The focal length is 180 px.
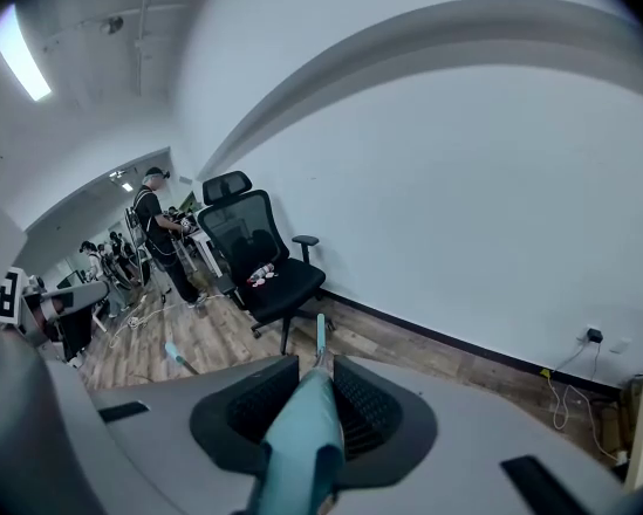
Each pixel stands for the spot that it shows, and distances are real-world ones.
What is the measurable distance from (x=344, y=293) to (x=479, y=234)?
99.1 centimetres

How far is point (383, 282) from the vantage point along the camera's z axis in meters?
1.032

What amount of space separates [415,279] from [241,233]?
113.5 centimetres

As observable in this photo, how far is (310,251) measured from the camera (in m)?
1.394

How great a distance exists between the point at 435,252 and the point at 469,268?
16.8cm

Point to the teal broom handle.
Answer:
[298,452]

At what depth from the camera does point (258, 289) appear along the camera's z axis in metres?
1.095

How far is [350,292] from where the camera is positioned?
130.0cm

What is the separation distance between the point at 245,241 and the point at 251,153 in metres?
0.745

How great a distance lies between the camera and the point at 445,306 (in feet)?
2.616

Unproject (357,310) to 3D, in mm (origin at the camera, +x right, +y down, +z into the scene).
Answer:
(286, 417, 1327)

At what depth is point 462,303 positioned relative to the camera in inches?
28.46

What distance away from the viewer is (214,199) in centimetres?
108.0

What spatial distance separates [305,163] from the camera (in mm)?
987

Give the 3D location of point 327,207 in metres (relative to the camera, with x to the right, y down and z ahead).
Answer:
(0.035, -0.302, 1.050)

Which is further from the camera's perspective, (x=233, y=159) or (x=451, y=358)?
(x=233, y=159)

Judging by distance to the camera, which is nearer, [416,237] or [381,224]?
[416,237]

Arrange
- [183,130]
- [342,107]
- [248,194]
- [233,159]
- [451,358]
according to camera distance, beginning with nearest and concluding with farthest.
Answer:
[342,107], [451,358], [248,194], [233,159], [183,130]
